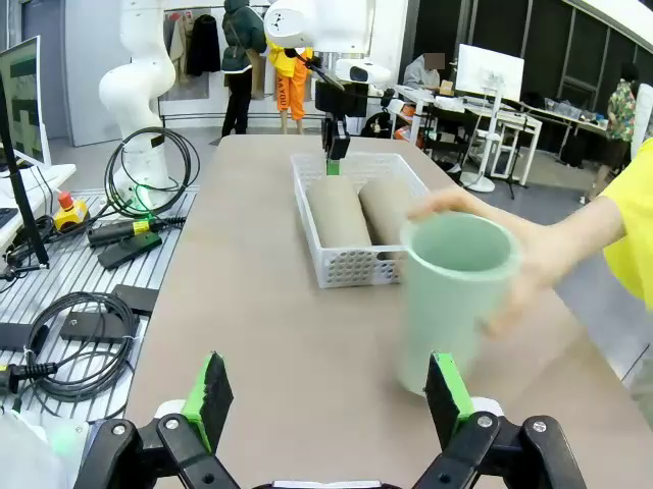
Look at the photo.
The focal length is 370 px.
point (158, 238)/the mint cup at (454, 296) farther from lens - point (158, 238)
Euclidean the mint cup at (454, 296)–point (406, 83) - 3884 mm
point (196, 307) camera depth - 439 mm
